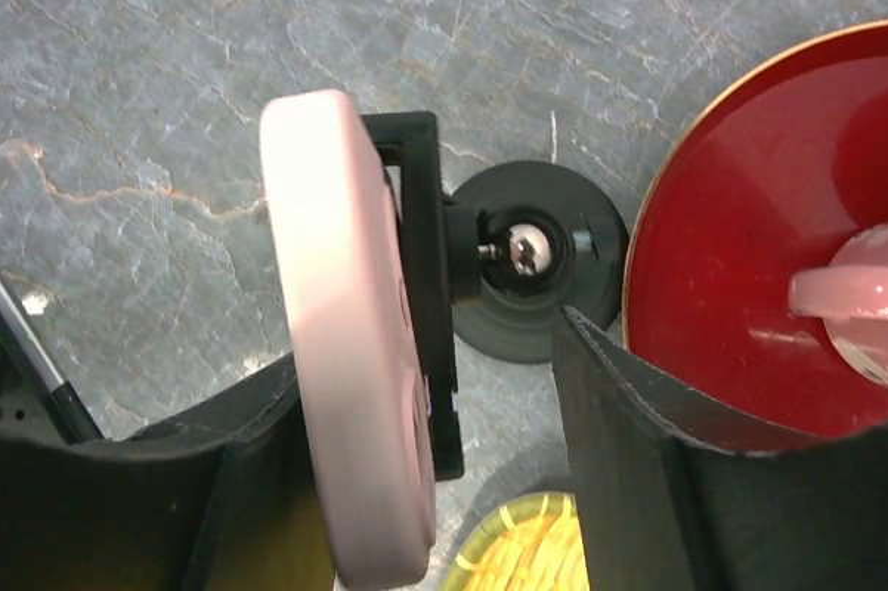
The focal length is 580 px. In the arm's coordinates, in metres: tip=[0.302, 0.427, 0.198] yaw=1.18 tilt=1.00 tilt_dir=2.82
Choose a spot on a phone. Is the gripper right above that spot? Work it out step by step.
Phone: at (353, 325)
Going straight down, the gripper lands at: (461, 318)
Error right in the picture ≈ -0.005 m
Error up in the picture ≈ 0.000 m
Picture right, in the arm's axes = (cos(yaw), sin(yaw)) = (cos(1.18), sin(1.18)) = (0.381, 0.925)
Picture up, in the arm's axes = (-sin(yaw), cos(yaw)) = (-0.925, 0.381)
Move = error right * picture right + error up * picture up = -0.005 * (0.381, 0.925) + 0.000 * (-0.925, 0.381) = (-0.002, -0.005) m
Target = tip + move = (0.302, 0.427) + (-0.002, -0.005) = (0.300, 0.422) m
Distance to move = sqrt((-0.002)^2 + (-0.005)^2) = 0.005 m
Lined up (within 0.02 m)? 0.005 < 0.02, so yes
